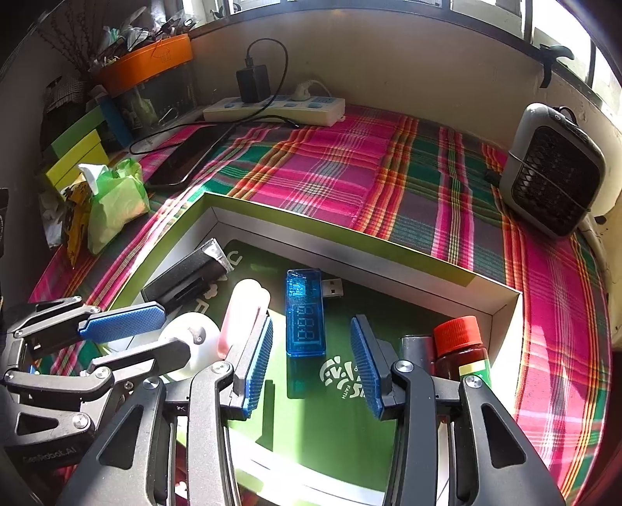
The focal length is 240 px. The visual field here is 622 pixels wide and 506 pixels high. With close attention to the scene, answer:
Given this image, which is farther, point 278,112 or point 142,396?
point 278,112

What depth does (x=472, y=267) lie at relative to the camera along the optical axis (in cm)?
16.0

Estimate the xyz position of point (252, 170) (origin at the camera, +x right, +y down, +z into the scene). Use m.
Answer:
(-0.063, -0.100, 0.246)

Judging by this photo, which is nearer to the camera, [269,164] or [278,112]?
[269,164]

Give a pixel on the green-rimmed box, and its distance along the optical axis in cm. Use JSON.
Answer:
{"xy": [350, 234], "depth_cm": 14.1}

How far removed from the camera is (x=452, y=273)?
12.3 centimetres

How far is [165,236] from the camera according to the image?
0.499ft

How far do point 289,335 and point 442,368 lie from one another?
8.7 cm

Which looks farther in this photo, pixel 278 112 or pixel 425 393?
pixel 278 112

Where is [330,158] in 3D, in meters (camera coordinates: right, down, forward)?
(0.024, -0.116, 0.251)

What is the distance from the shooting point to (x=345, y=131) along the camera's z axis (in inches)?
11.50

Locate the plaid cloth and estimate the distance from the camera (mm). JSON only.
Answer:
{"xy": [350, 167], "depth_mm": 238}

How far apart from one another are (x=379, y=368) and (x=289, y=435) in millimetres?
73

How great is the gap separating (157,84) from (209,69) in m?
0.12

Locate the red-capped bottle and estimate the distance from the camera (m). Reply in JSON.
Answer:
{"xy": [461, 346], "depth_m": 0.099}

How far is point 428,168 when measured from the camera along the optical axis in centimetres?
23.7

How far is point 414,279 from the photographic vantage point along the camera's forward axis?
14.0cm

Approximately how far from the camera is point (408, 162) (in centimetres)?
24.3

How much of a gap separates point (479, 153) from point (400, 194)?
20.4 centimetres

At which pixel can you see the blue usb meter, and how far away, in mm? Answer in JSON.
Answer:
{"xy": [304, 315], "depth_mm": 132}

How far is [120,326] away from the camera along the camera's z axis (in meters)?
0.11
